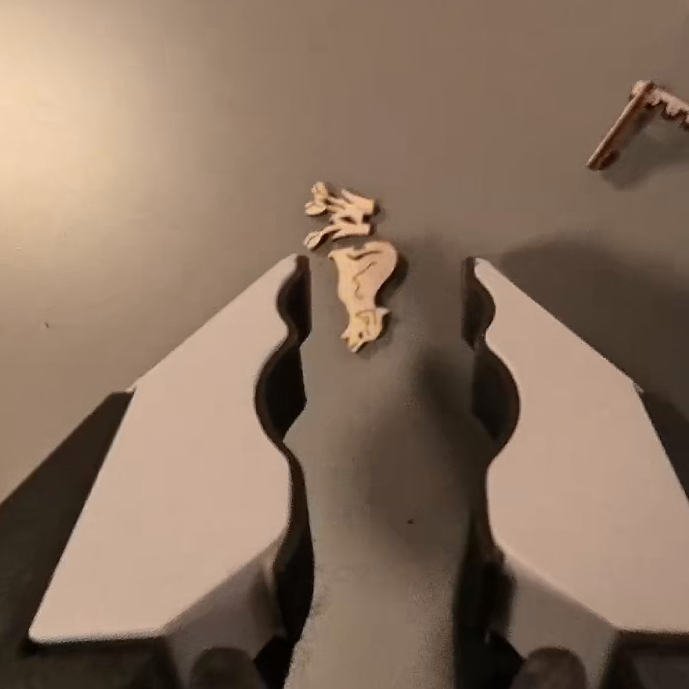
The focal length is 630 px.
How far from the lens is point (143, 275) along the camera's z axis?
0.191 m

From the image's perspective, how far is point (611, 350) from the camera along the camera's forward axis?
0.161m

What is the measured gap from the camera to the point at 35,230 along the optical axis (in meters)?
0.200

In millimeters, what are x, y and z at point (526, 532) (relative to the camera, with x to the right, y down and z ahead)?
(22, 22, 72)

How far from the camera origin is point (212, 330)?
10.9 centimetres

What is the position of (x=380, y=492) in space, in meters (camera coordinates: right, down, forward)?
(0.010, 0.039, 0.167)

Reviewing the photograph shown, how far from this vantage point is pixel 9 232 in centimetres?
20.2

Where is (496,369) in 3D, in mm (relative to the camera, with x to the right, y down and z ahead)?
(25, 4, 101)

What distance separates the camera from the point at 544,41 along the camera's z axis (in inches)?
7.05

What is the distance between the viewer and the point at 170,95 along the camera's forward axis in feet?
0.655

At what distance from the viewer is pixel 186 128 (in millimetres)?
197

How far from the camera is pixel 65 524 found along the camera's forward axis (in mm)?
77
